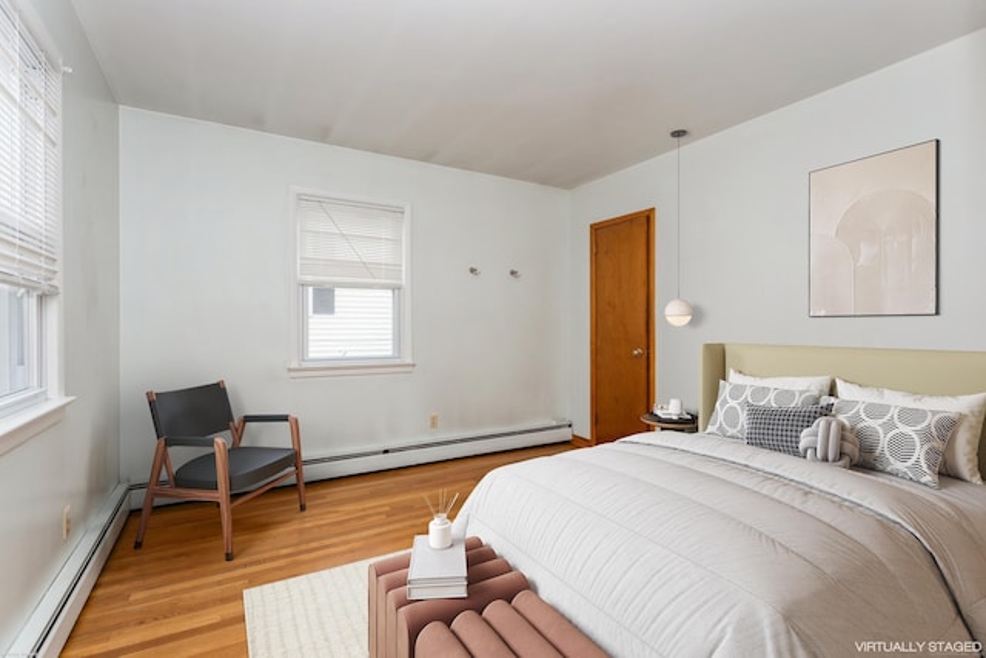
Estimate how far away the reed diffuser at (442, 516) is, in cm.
167.3
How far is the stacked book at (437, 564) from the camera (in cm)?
149.2
